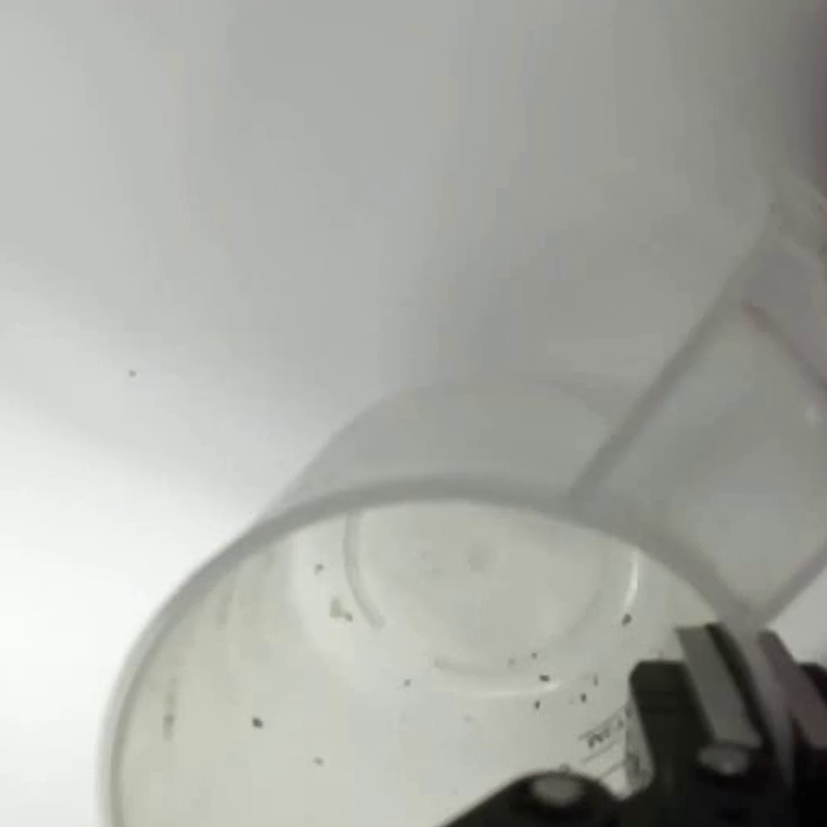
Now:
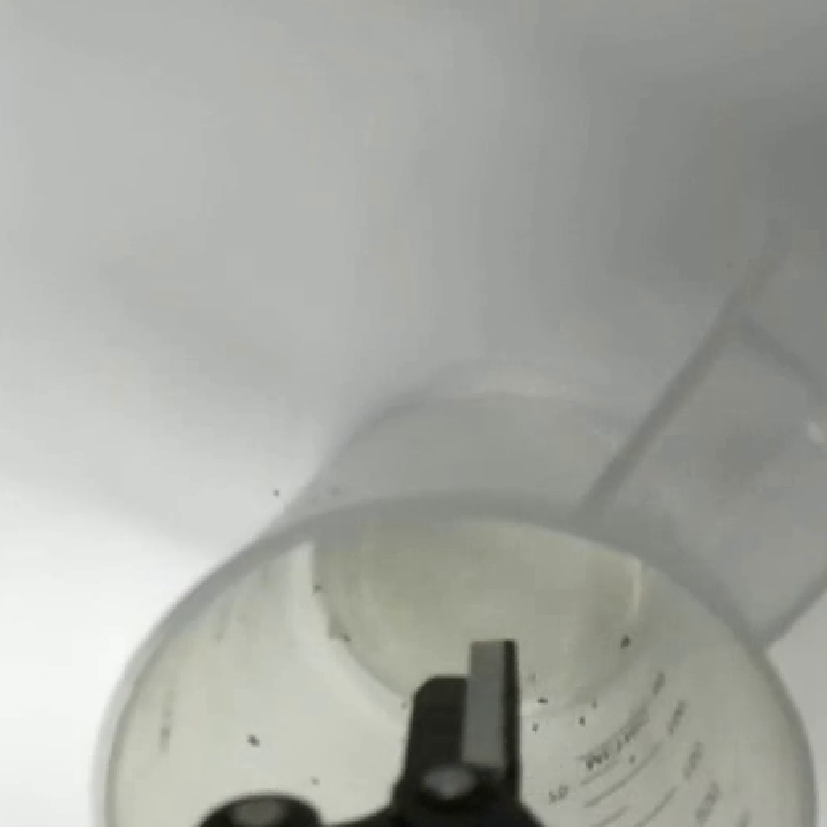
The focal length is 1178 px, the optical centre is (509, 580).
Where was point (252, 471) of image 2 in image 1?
[107, 354]
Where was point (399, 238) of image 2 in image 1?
[235, 154]
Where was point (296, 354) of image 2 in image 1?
[146, 251]
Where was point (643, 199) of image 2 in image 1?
[441, 132]
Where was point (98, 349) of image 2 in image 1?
out of view
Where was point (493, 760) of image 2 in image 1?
on the gripper
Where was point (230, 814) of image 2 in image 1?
on the gripper
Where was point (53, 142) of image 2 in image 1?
out of view
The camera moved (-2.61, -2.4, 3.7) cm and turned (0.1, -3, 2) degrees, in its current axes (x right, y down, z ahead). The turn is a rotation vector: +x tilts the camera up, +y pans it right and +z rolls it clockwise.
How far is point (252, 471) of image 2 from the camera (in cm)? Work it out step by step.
Match in image 1: (107, 354)
Lens distortion: small
With the camera's turn undone = (107, 354) rotated by (-0.1, 3, -2) degrees = (167, 373)
Disparity in y = 373 − 471 = -98 px
Pixels from centre = 373 − 580 = -207 px
Depth = (focal length × move down − pixels from centre × move ahead) ÷ disparity = (1178 × (-2.4) − (-207) × 3.7) ÷ (-98) = (-2827.2 − (-765.9)) ÷ (-98) = -2061.3 ÷ (-98) = 21.0 cm
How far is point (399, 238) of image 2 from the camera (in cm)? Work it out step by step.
Match in image 1: (235, 154)
Lens distortion: small
With the camera's turn undone = (235, 154) rotated by (-0.1, 3, -2) degrees = (285, 170)
Disparity in x = 285 − 399 = -114 px
Pixels from centre = 285 − 509 = -224 px
Depth = (focal length × move right − pixels from centre × move ahead) ÷ disparity = (1178 × (-2.61) − (-224) × 3.7) ÷ (-114) = (-3074.58 − (-828.8)) ÷ (-114) = -2245.78 ÷ (-114) = 19.7 cm
